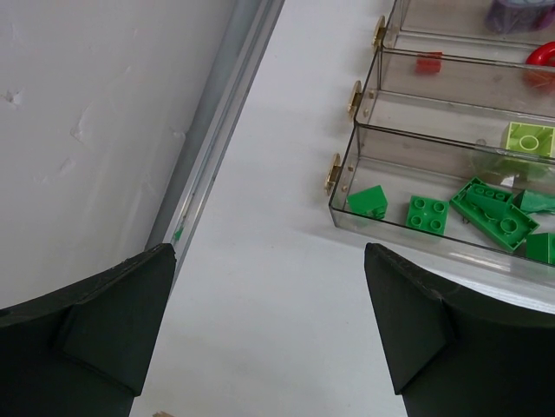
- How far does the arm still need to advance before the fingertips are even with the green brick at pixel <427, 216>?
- About 10.1 centimetres.
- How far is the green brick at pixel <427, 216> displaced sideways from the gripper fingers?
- Right by 13.4 centimetres.
